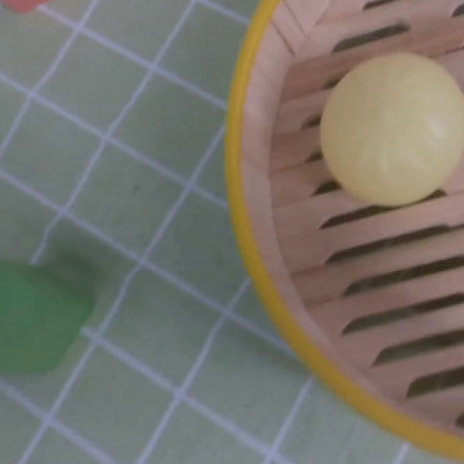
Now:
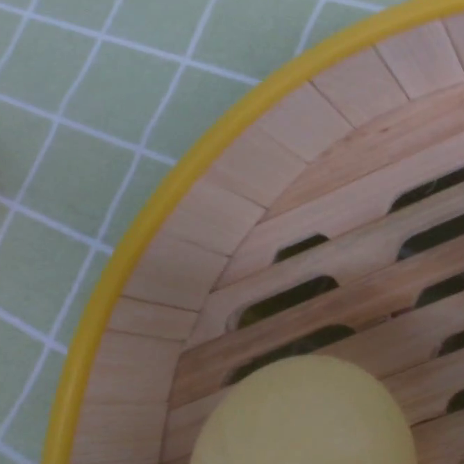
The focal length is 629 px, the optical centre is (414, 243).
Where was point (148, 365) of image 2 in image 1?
[280, 58]
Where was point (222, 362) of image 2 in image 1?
[322, 72]
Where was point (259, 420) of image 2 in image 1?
[375, 81]
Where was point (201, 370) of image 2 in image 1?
[307, 76]
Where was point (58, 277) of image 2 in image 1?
[161, 20]
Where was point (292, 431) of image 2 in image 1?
[399, 85]
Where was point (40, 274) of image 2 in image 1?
[144, 16]
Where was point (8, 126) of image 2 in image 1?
out of view
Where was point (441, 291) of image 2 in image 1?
out of view
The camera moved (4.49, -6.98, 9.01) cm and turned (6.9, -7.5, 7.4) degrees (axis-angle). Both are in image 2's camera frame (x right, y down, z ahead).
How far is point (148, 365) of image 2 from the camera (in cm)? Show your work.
In image 1: (280, 58)
Lens distortion: small
Without the rotation = (280, 58) rotated by (-6.9, 7.5, -7.4) degrees = (350, 153)
Parallax in y = 153 - 365 = -212 px
Pixels from centre = 153 - 243 = -90 px
Depth = (focal length * move down - pixels from centre * move ahead) / parallax = (629 * (-6.98) - (-90) * 9.01) / (-212) = (-4390.42 - (-810.9)) / (-212) = -3579.52 / (-212) = 16.9 cm
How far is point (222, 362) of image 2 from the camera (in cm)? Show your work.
In image 1: (322, 72)
Lens distortion: small
Without the rotation = (322, 72) rotated by (-6.9, 7.5, -7.4) degrees = (390, 160)
Parallax in y = 160 - 362 = -202 px
Pixels from centre = 160 - 243 = -83 px
Depth = (focal length * move down - pixels from centre * move ahead) / parallax = (629 * (-6.98) - (-83) * 9.01) / (-202) = (-4390.42 - (-747.83)) / (-202) = -3642.59 / (-202) = 18.0 cm
